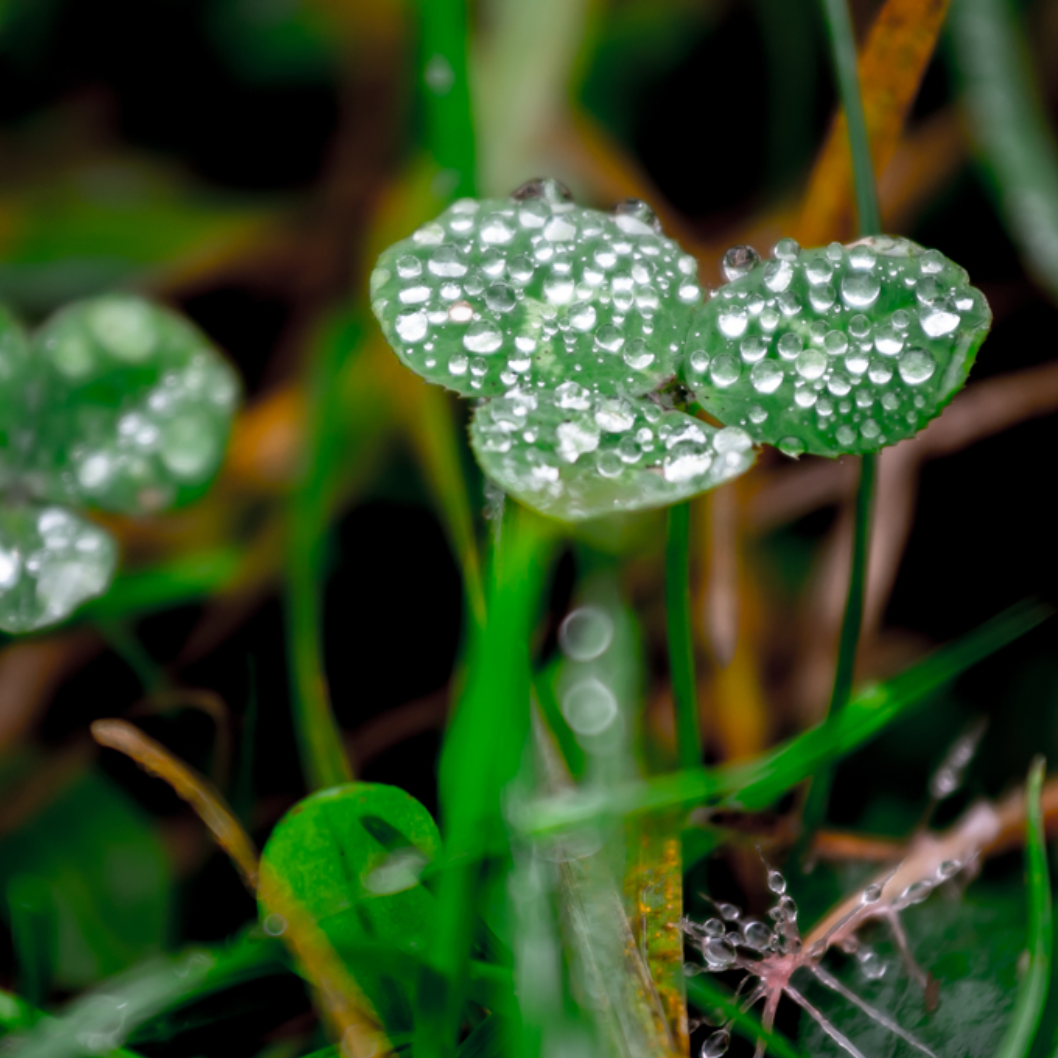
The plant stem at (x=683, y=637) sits 2.1 in from the camera.
